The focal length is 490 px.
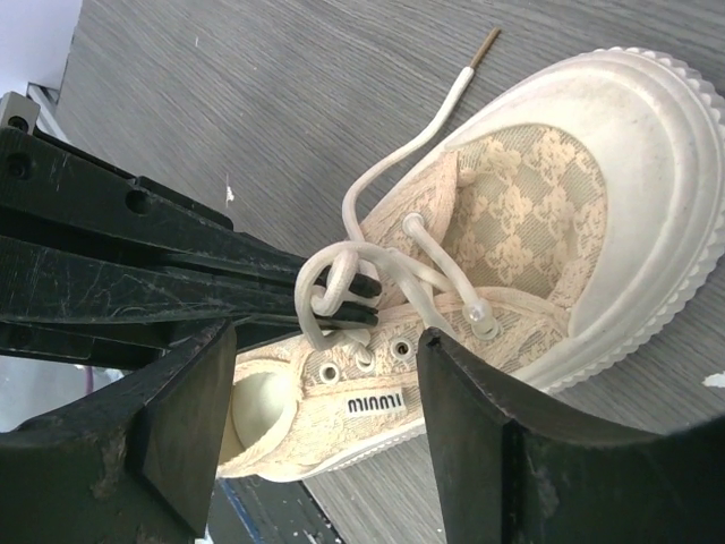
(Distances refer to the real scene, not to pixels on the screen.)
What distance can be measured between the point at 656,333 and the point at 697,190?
0.065 m

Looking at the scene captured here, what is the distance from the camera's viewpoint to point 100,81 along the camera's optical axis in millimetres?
450

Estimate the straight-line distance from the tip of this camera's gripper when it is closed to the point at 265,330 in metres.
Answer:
0.045

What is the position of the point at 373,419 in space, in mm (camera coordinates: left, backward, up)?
(-4, -191, -58)

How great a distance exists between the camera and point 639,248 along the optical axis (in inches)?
5.49

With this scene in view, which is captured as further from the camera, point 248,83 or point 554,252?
point 248,83

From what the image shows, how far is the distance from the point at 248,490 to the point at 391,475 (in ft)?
0.395

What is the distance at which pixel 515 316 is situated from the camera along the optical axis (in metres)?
0.163

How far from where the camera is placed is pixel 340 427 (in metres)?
0.196

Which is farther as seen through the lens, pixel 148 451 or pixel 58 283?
pixel 58 283

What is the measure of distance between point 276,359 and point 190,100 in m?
0.241

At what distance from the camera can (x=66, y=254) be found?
0.136m

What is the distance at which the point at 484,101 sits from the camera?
217mm

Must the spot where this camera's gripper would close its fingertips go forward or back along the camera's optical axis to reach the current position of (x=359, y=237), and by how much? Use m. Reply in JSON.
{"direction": "forward", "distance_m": 0.043}

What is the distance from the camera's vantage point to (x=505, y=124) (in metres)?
0.159

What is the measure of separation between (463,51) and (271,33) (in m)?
0.137

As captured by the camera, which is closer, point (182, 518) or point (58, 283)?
point (182, 518)

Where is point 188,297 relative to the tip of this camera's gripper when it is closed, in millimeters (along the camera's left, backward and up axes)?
(42, 0, 12)

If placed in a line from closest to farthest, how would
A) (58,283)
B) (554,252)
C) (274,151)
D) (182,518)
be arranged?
(182,518) < (58,283) < (554,252) < (274,151)

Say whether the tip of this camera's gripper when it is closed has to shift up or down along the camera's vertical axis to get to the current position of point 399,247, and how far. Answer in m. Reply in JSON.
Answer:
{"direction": "up", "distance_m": 0.029}

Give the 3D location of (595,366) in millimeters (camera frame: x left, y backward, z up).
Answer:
(-79, -171, -32)

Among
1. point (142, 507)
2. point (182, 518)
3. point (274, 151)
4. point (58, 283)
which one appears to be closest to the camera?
point (142, 507)

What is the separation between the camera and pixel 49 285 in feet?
0.436

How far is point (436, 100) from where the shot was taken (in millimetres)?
232

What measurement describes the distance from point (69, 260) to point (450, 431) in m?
0.114

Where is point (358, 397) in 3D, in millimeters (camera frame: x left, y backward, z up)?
(2, -188, -48)

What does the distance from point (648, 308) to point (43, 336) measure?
0.186 metres
